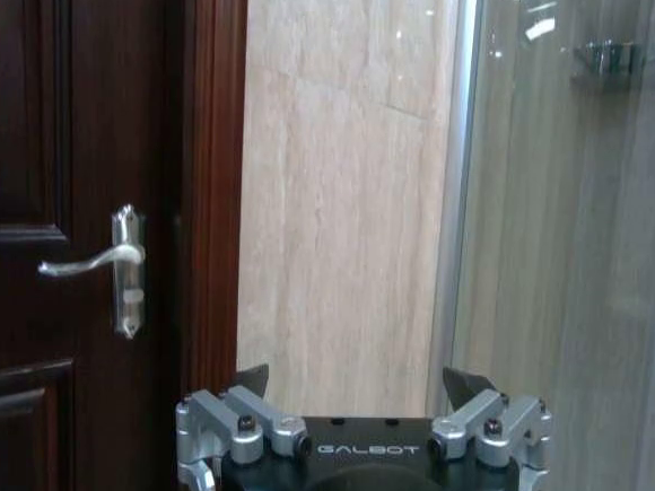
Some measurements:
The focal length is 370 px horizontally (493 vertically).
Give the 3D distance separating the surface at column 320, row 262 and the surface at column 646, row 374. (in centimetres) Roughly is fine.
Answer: 55 centimetres
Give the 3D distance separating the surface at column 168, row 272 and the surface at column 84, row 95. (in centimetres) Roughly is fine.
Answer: 21 centimetres
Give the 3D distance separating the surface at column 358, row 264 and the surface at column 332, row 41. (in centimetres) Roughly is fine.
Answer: 30 centimetres
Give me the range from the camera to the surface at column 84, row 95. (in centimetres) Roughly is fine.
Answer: 52 centimetres
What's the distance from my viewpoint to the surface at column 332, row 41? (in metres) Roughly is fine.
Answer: 0.62 metres
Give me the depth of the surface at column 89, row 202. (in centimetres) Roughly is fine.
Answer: 53 centimetres
